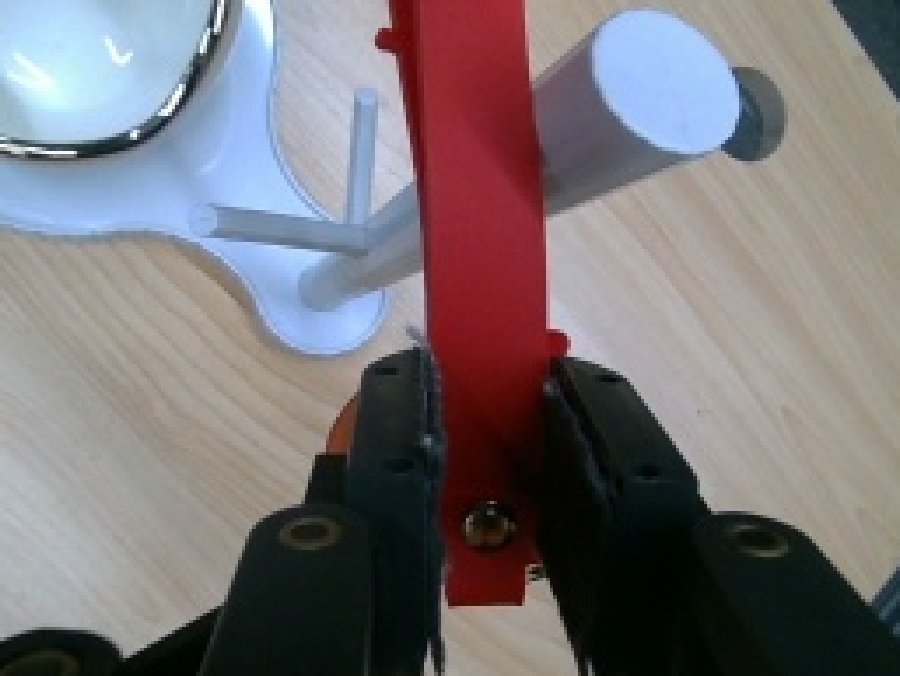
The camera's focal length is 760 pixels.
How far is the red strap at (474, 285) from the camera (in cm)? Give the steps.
Actual size ≈ 1.4 cm
Edge pixels: (424, 291), (545, 278)
Apparent size = √((545 − 424)² + (291 − 278)²) = 122 px
Depth = focal length × actual size / apparent size = 760 × 1.4 / 122 = 8.7 cm
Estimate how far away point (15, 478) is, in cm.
30.6
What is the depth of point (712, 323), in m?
0.389
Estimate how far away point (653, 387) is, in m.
0.382
